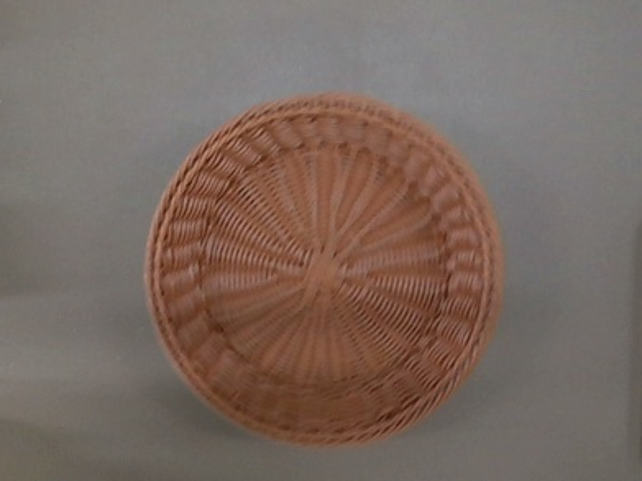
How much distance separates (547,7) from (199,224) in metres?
0.34

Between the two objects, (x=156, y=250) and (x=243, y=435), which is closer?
(x=156, y=250)

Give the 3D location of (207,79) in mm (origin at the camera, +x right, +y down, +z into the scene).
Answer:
(-99, -139, 563)

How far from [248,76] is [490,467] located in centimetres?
42.0

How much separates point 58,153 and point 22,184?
0.04m

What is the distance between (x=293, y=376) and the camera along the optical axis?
0.57 metres

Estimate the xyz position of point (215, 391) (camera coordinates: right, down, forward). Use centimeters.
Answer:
(-9.1, 13.0, 53.9)

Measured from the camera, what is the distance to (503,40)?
1.817 ft

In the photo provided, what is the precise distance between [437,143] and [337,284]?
0.489 feet

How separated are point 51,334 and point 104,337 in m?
0.05

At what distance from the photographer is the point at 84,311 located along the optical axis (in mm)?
586

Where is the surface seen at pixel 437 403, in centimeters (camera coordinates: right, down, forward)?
(9.8, 13.7, 52.8)

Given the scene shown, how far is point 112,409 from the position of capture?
0.59m

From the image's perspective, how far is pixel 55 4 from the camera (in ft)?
1.84

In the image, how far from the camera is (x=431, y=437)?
1.931 ft

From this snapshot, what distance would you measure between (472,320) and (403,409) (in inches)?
3.77

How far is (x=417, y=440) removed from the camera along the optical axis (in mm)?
589

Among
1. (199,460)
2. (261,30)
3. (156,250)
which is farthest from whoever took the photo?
(199,460)

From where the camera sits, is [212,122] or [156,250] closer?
[156,250]

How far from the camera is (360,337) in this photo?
56.7cm

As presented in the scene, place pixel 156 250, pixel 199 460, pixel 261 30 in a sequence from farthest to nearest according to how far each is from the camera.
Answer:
pixel 199 460
pixel 261 30
pixel 156 250

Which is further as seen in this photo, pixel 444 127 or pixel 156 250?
pixel 444 127

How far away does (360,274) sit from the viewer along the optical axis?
56.2 centimetres
